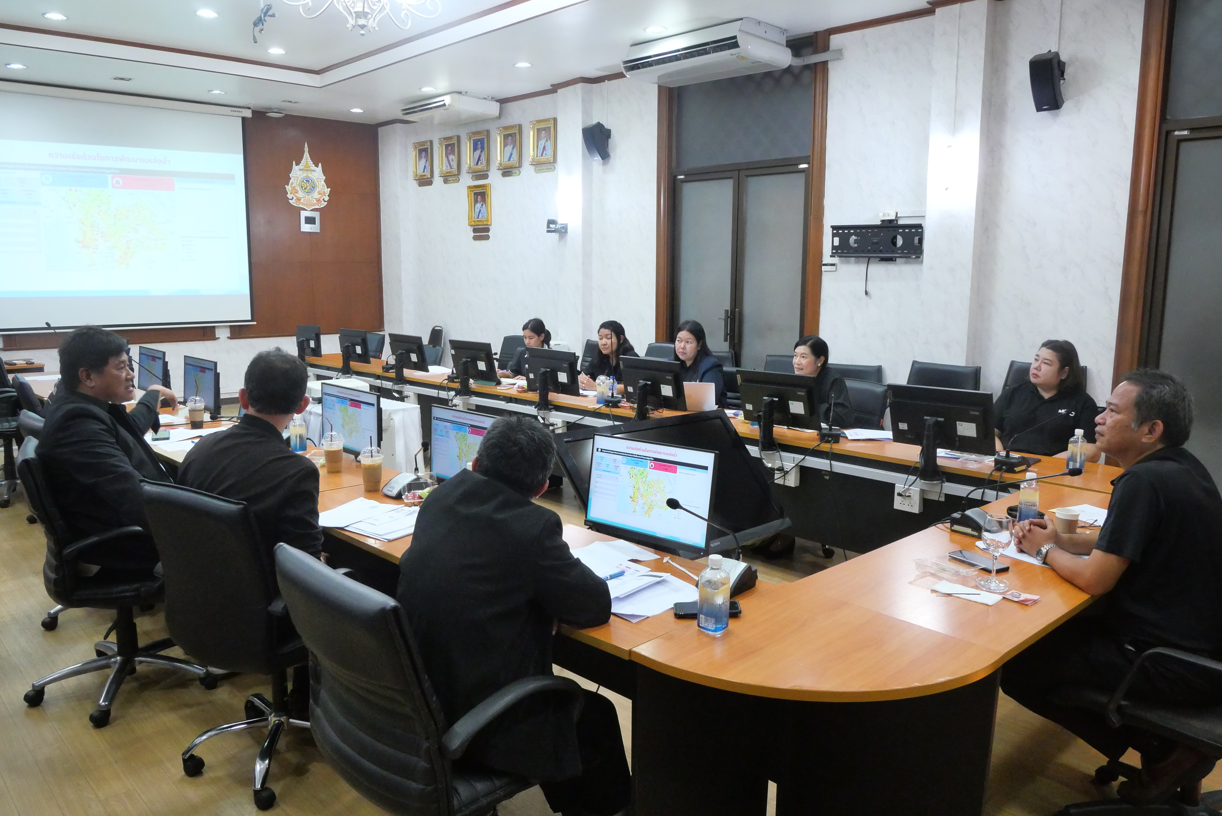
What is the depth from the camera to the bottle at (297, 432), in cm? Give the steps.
Opposite edges: (296, 414), (299, 452)
True span across the view ≈ 19.1 cm
Apparent span = sqrt((299 - 296)^2 + (452 - 414)^2) = 38 px
Focal length ≈ 820 px
Distance = focal length * true span / apparent span = 820 * 19.1 / 38 = 412.2 cm
